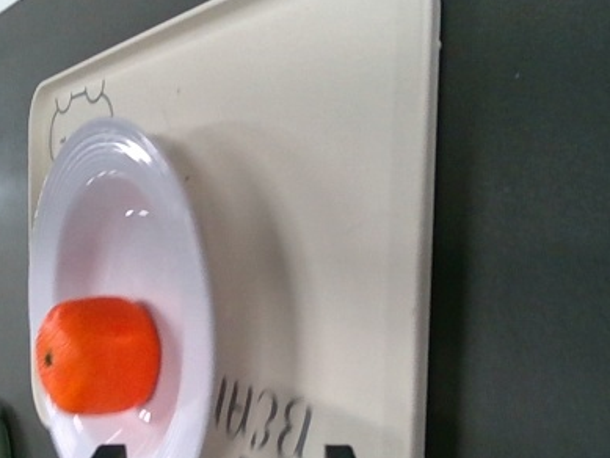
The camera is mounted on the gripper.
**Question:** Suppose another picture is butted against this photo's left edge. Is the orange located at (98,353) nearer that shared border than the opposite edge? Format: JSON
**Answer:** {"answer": "yes"}

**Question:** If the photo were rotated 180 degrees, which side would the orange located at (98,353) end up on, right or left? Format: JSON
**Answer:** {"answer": "right"}

